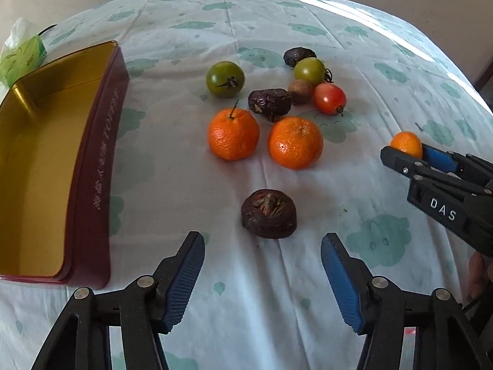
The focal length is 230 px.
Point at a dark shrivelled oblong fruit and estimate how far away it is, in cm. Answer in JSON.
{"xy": [269, 104], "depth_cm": 18.5}
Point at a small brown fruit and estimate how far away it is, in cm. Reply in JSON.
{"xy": [299, 91], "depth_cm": 21.0}
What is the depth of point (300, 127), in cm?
16.5
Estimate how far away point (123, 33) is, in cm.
27.2
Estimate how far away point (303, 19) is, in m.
0.350
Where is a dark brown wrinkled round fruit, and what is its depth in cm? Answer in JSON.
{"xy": [269, 213], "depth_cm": 14.4}
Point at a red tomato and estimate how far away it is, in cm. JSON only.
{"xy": [329, 98], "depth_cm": 20.3}
